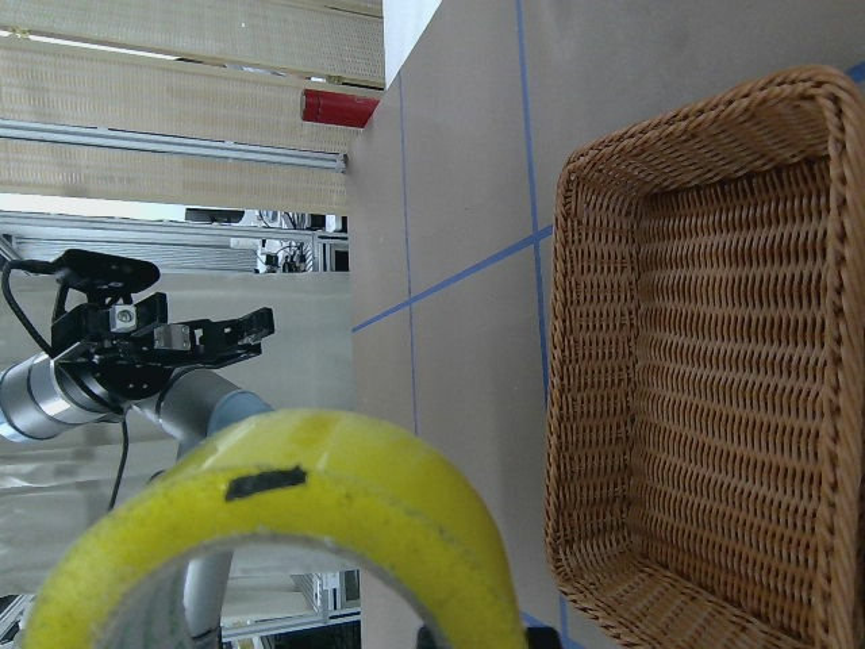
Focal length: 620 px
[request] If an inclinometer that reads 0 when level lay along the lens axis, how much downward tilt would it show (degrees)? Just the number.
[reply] 21
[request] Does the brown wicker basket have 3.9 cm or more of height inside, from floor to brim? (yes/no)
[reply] Yes.
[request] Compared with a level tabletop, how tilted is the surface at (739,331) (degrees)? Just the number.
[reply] 3
